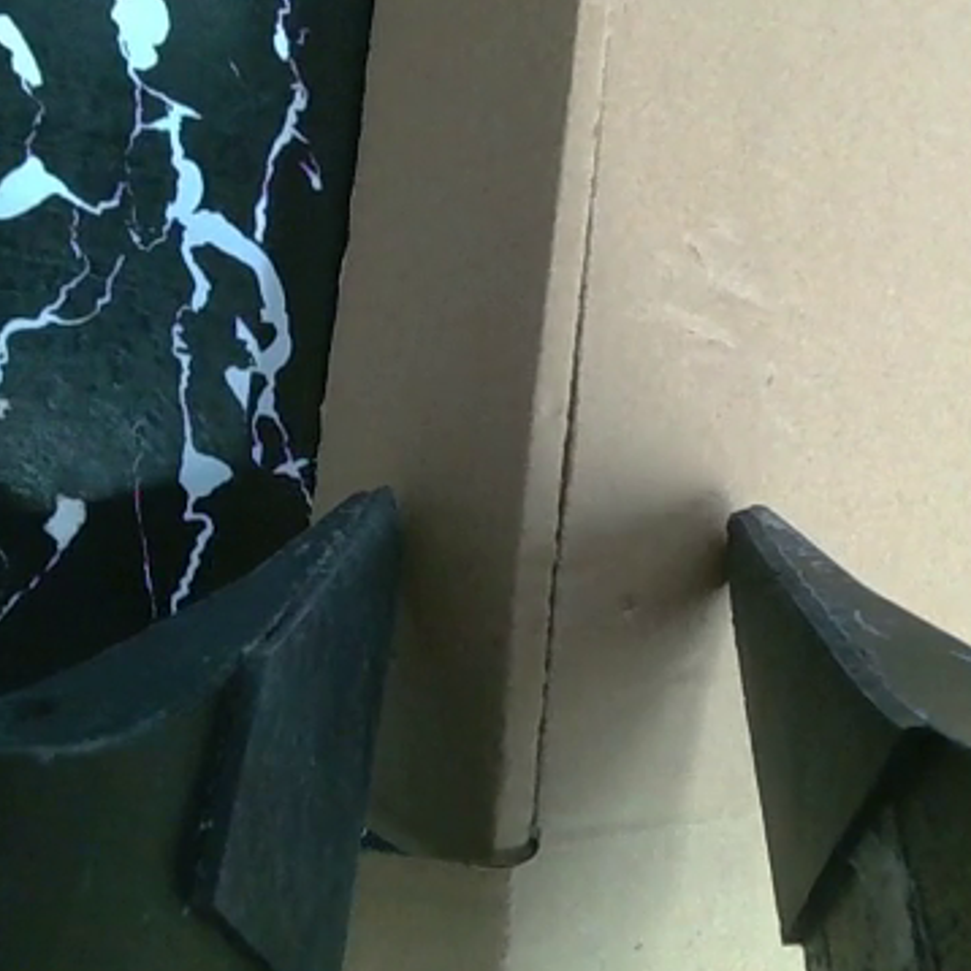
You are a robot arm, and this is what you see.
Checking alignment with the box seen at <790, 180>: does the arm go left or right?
right
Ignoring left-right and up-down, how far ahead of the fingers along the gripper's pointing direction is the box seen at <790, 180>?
about 47 millimetres
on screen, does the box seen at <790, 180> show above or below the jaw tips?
above
